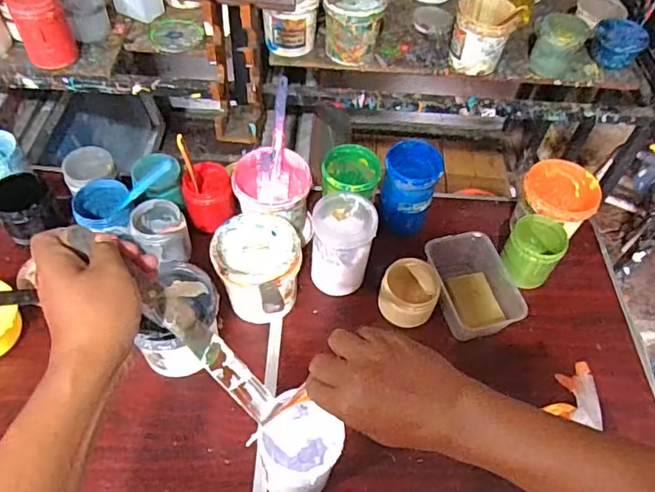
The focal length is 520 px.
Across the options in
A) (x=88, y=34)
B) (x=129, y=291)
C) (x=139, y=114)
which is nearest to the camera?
(x=129, y=291)

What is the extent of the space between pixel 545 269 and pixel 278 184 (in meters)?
0.463

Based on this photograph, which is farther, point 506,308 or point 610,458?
point 506,308

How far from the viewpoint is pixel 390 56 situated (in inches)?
44.49

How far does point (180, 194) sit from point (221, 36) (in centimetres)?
28.8

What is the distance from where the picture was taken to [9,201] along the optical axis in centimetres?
83.2

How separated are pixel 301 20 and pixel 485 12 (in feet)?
1.279

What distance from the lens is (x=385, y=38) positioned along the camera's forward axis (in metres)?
1.167

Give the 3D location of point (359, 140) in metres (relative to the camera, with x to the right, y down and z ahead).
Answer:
(0.117, -0.385, 1.900)

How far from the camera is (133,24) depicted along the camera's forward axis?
114.1 cm

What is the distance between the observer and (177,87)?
3.430 feet

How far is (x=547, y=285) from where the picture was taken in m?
0.899

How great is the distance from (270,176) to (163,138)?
1136mm

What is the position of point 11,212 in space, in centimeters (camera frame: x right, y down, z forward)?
(-49.3, -5.3, 83.0)

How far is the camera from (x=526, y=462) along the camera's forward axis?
0.341m

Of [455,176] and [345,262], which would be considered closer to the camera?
[345,262]

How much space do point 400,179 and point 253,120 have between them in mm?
365

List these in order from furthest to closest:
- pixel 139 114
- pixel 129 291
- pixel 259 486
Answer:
1. pixel 139 114
2. pixel 259 486
3. pixel 129 291

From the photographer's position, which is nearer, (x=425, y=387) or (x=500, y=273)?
(x=425, y=387)

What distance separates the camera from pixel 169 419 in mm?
741

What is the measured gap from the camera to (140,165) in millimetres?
868

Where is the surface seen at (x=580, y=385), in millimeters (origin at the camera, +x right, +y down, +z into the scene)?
(313, 172, 641)

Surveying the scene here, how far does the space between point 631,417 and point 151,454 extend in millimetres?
696
